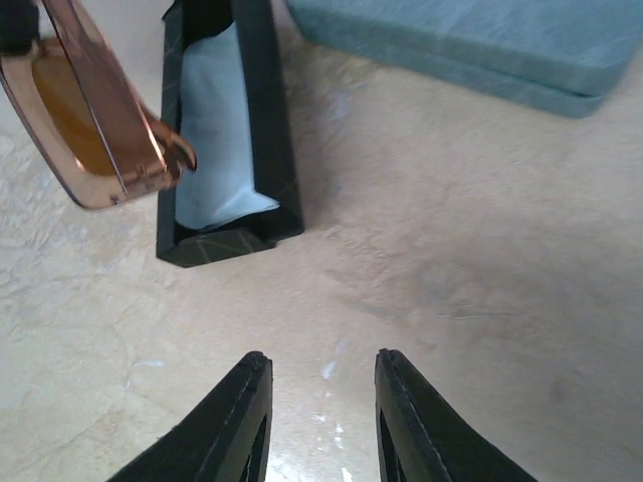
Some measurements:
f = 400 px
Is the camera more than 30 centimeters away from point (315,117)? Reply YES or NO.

NO.

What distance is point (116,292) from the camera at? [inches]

9 inches.

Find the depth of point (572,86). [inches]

6 inches.

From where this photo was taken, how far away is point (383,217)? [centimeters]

19 centimeters.

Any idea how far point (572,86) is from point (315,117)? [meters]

0.12 meters.

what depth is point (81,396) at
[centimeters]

22 centimeters.

